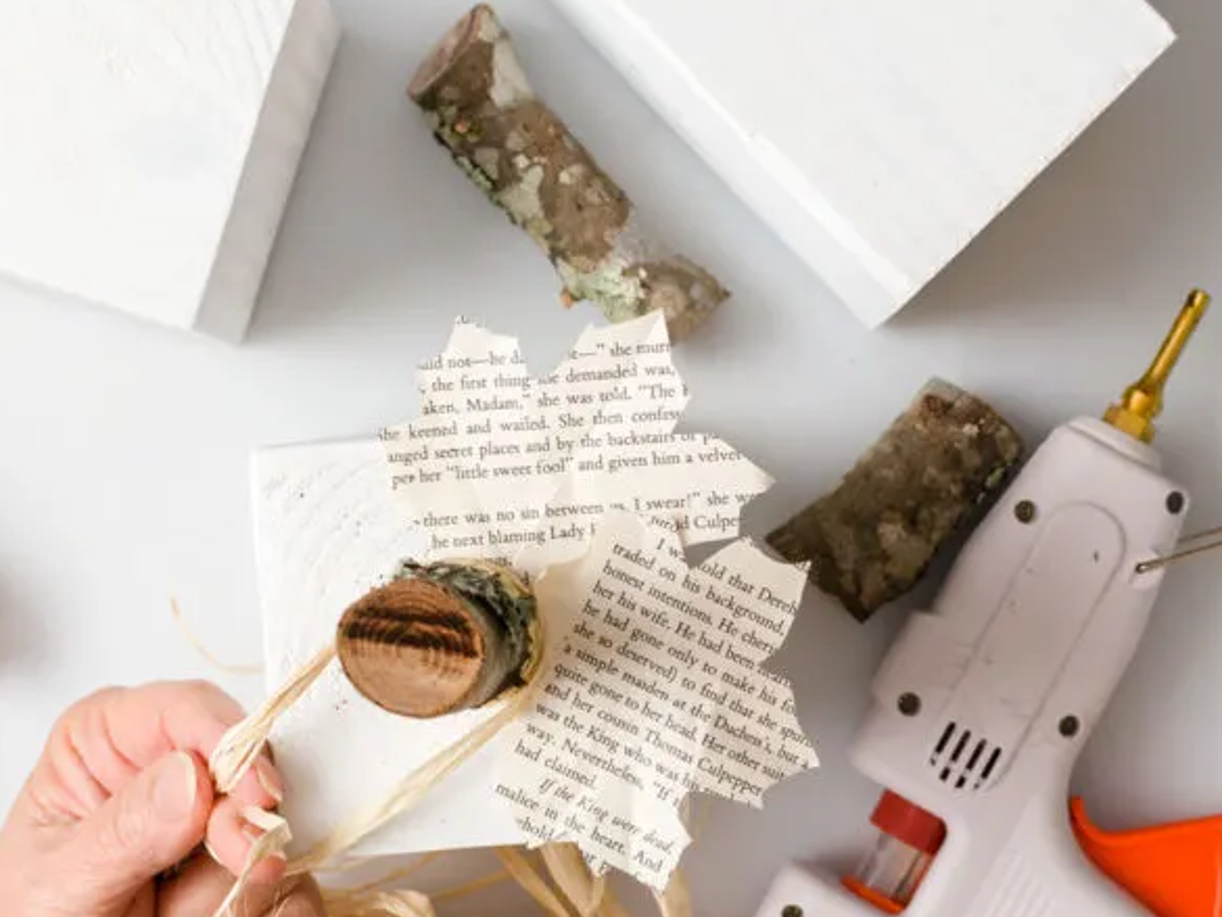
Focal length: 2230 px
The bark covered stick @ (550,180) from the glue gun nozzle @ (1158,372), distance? About 0.143 m
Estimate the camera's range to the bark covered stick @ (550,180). About 0.506 m
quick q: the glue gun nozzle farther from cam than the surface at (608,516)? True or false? True
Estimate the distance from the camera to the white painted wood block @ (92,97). About 0.477 m
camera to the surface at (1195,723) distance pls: About 0.527 m
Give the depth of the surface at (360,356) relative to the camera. About 0.524 m
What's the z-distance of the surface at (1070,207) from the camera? About 0.525 m
